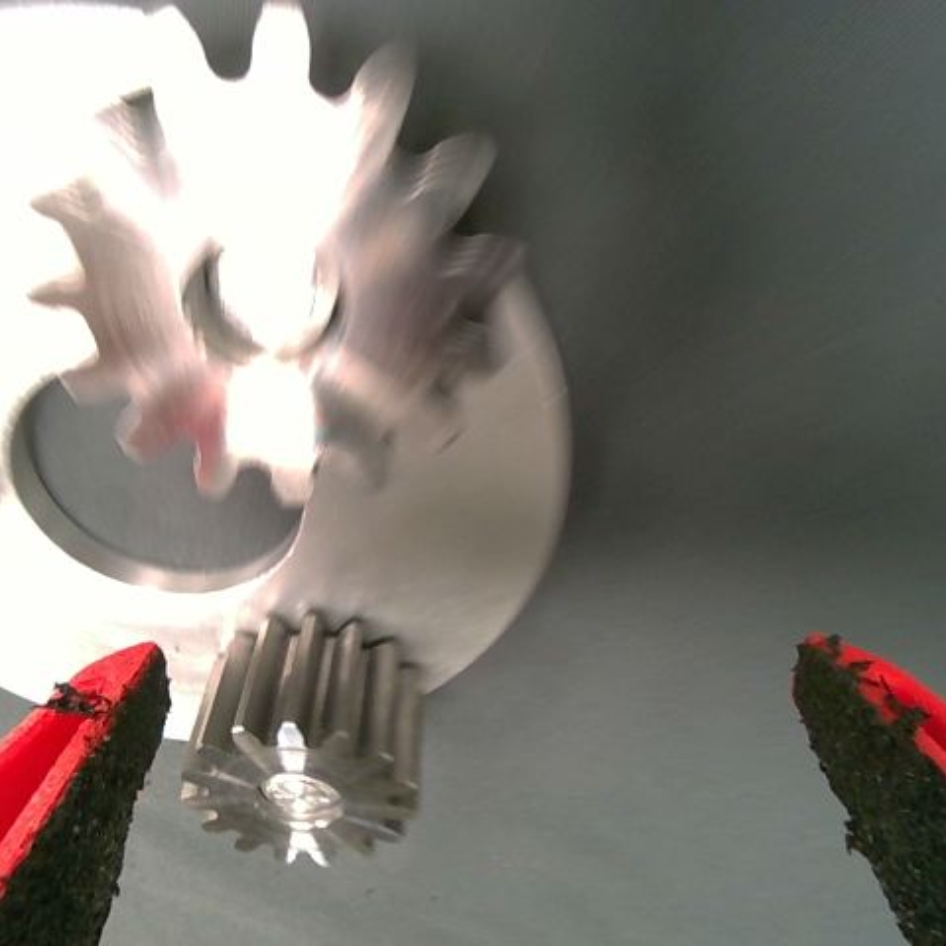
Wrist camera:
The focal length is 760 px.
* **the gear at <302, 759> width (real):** 4 cm.
